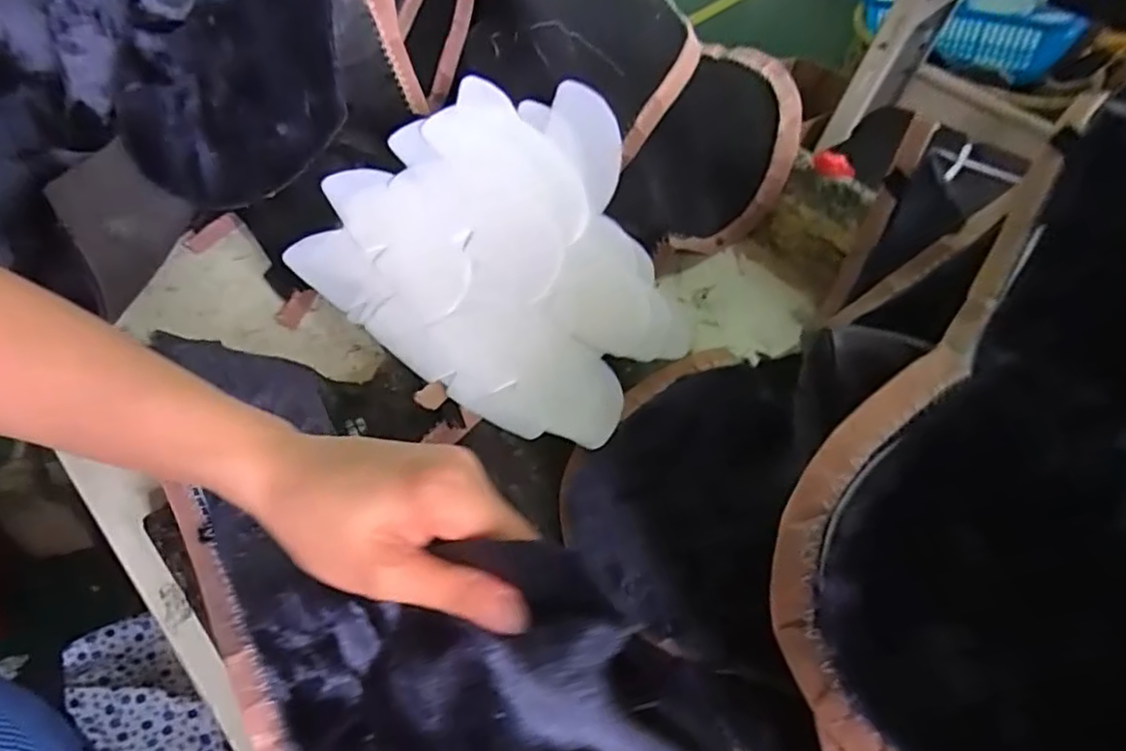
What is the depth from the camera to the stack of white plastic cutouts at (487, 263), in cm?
48.1
